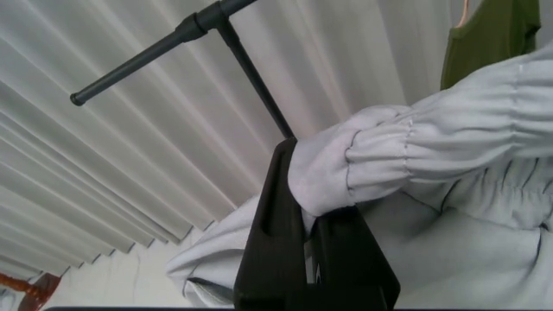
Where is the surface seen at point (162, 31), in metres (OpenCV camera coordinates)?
(-0.397, -0.457, 0.990)

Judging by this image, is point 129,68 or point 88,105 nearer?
point 129,68

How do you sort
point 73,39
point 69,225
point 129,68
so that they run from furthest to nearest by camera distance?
point 69,225 → point 73,39 → point 129,68

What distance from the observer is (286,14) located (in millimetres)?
986

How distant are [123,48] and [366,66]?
94.9 cm

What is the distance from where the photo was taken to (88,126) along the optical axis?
126.4 centimetres

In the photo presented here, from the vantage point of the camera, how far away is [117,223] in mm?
1729

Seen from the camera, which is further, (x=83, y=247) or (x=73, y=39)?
(x=83, y=247)

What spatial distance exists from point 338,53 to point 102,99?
3.242ft

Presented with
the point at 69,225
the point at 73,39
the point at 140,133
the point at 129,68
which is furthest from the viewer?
the point at 69,225

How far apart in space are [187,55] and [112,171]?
77.4 centimetres

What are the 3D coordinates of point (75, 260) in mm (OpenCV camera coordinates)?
(-1429, 735, 1995)

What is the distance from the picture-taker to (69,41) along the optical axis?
101.5 centimetres

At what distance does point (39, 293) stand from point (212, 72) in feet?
7.462

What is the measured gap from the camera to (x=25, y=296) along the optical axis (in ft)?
6.980

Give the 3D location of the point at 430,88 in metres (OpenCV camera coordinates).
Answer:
(0.665, -0.297, 1.164)

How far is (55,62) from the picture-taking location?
1.087 metres

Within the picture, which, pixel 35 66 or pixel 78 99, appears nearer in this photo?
pixel 78 99

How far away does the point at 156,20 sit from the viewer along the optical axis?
97.0 centimetres

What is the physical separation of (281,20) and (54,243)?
2.010m

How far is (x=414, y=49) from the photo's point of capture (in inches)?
41.48

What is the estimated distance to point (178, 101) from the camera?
1.215m

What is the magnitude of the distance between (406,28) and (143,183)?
1.430 m
